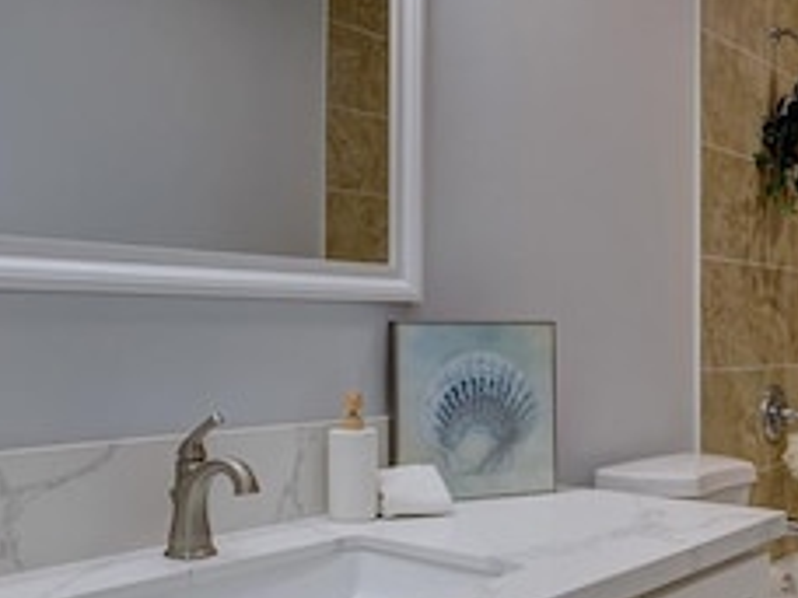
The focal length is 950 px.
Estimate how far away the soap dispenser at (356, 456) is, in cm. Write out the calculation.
Opposite edges: (353, 391), (353, 521)
Real size: about 20.6 cm
Size in pixels = 521 - 391 = 130 px
Depth = focal length * real size / size in pixels = 950 * 20.6 / 130 = 150.5 cm
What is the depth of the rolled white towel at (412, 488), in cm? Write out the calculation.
Opposite edges: (378, 498), (453, 498)
Real size: about 12.0 cm
Size in pixels = 453 - 378 = 75 px
Depth = focal length * real size / size in pixels = 950 * 12.0 / 75 = 152.0 cm
